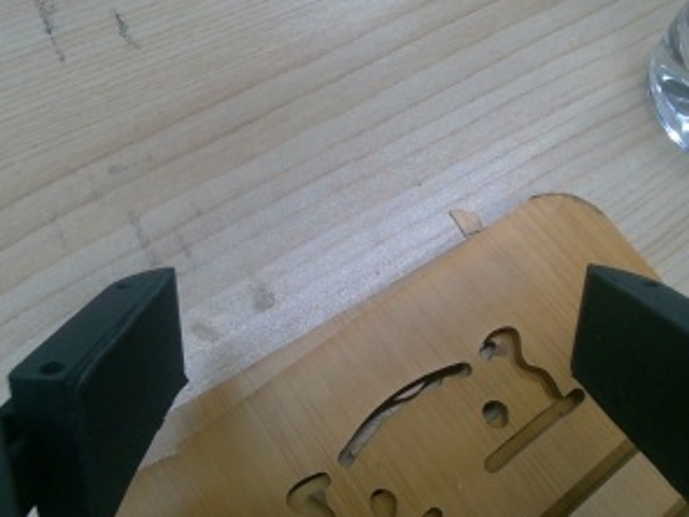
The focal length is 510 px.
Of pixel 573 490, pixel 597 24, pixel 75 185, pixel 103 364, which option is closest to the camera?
pixel 103 364

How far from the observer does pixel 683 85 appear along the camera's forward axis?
14.9 centimetres

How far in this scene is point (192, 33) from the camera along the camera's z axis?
0.159 metres

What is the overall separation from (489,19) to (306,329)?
4.65 inches

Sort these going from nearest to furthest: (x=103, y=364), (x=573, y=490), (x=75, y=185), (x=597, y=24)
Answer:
(x=103, y=364), (x=573, y=490), (x=75, y=185), (x=597, y=24)

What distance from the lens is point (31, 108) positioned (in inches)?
5.74

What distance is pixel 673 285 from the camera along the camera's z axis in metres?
0.136

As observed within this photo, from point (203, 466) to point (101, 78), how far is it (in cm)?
11.7

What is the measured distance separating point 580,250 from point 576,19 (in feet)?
0.286

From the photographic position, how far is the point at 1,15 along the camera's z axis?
15.8 centimetres

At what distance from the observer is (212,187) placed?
0.457 feet

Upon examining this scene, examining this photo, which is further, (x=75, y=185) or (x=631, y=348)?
(x=75, y=185)

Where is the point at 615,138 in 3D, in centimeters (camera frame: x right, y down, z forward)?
(8.0, -3.5, 15.2)

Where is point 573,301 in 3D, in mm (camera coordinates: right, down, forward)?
(55, 10, 124)

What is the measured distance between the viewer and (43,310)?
0.408 feet

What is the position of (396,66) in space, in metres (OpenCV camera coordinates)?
(0.016, -0.059, 0.158)

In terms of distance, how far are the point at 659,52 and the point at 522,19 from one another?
0.042 m

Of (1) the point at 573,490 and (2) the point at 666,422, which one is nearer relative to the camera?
(2) the point at 666,422

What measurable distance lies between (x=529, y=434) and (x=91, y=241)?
4.68 inches

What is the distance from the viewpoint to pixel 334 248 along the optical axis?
0.442 feet

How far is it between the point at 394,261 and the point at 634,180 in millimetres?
75

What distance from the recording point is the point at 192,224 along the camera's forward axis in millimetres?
135

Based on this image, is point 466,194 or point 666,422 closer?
point 666,422
